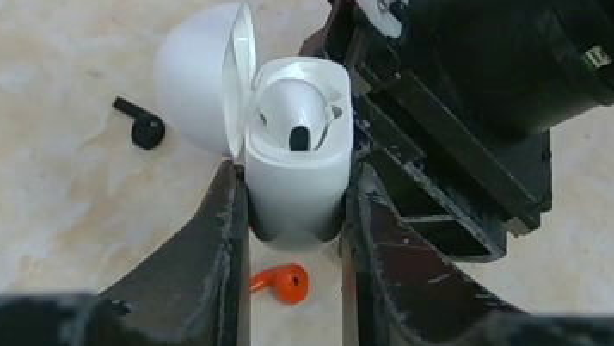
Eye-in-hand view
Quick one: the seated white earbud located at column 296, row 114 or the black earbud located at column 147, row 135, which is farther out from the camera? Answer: the black earbud
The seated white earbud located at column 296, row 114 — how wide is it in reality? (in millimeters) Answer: ~14 mm
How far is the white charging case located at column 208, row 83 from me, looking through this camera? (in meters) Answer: ~0.122 m
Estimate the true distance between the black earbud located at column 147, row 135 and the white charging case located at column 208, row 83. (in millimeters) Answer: ~197 mm
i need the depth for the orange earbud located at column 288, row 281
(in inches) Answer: ~11.0 in
